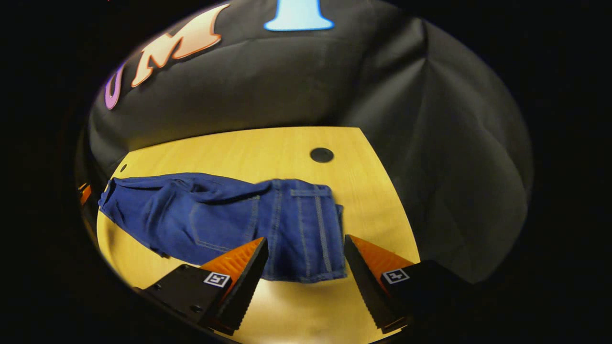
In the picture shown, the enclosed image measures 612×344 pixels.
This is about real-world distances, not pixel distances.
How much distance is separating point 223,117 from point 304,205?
1.264ft

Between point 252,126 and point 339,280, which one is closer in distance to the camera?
point 339,280

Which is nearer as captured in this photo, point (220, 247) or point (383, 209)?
point (220, 247)

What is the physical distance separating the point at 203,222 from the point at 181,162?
271 millimetres

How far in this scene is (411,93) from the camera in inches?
14.39

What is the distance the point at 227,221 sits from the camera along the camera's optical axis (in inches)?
8.37

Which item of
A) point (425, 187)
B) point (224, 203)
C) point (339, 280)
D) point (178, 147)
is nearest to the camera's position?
point (339, 280)

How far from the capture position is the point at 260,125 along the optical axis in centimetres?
43.5

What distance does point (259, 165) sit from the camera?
0.33m

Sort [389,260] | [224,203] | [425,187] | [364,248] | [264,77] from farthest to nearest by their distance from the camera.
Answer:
[425,187]
[264,77]
[224,203]
[364,248]
[389,260]

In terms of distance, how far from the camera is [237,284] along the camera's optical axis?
6.4 cm

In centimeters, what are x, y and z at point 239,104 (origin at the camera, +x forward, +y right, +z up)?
(36.5, -18.8, 23.4)

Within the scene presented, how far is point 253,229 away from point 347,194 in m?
0.18

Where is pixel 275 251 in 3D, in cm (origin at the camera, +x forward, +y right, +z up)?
(18.3, -4.1, -11.5)

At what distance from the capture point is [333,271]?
16.8cm

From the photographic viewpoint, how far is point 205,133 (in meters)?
0.41

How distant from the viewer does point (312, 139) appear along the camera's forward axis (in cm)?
40.3

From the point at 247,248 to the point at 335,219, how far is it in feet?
0.47

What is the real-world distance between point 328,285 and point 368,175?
10.15 inches

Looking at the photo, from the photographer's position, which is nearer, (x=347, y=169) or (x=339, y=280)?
(x=339, y=280)

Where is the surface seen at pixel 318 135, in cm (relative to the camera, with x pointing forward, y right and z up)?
(41.7, 3.7, 13.0)

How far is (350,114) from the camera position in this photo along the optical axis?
0.45m

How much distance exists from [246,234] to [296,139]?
0.979 ft
